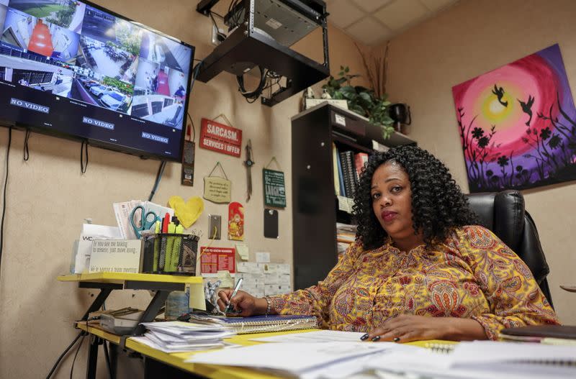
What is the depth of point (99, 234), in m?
1.20
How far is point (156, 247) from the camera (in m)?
1.03
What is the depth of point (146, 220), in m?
1.24
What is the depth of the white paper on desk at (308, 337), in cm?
77.5
